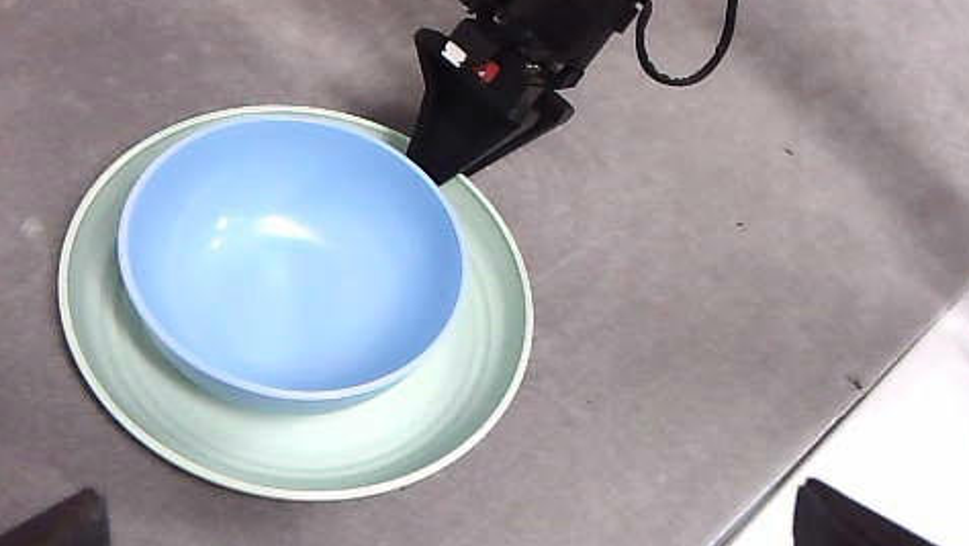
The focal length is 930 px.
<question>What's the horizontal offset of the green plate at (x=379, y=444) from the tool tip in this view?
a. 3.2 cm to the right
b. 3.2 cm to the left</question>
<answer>b.</answer>
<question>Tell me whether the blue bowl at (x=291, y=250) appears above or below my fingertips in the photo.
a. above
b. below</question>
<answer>a.</answer>
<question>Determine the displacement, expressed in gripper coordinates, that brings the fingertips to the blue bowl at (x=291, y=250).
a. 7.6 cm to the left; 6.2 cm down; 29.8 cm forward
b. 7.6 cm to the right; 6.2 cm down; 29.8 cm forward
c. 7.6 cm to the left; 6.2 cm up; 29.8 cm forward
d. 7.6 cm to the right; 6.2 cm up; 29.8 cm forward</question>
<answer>a.</answer>
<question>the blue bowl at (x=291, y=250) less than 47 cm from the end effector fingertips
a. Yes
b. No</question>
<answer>a.</answer>
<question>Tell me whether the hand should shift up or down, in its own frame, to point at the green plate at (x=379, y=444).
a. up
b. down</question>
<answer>b.</answer>
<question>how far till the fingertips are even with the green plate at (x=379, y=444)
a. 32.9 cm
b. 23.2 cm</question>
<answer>b.</answer>
